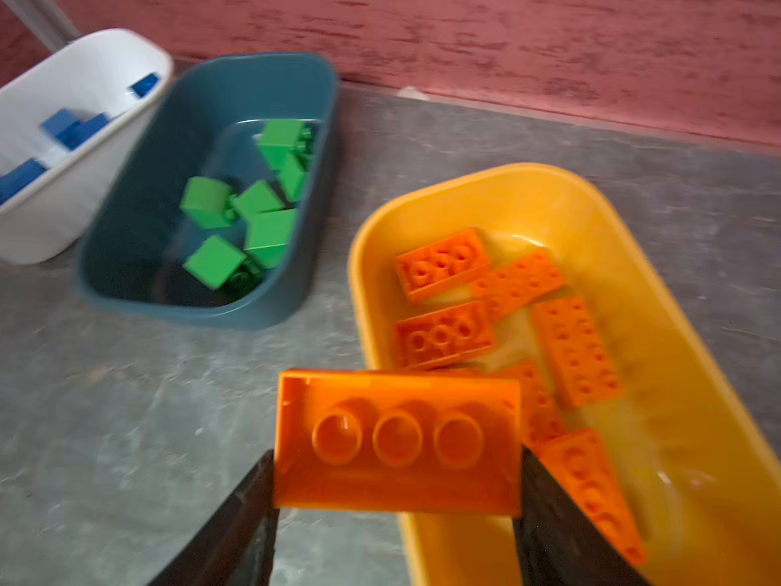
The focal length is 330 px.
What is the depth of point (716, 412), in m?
0.159
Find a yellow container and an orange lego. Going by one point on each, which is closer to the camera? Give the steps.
Yellow container: at (727, 525), depth ≈ 16.3 cm
Orange lego: at (341, 448), depth ≈ 7.8 cm
Depths: 7.8 < 16.3
Answer: orange lego
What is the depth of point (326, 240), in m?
0.297
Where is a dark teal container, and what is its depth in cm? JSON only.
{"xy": [233, 92], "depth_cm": 33.8}
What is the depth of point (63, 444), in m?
0.250
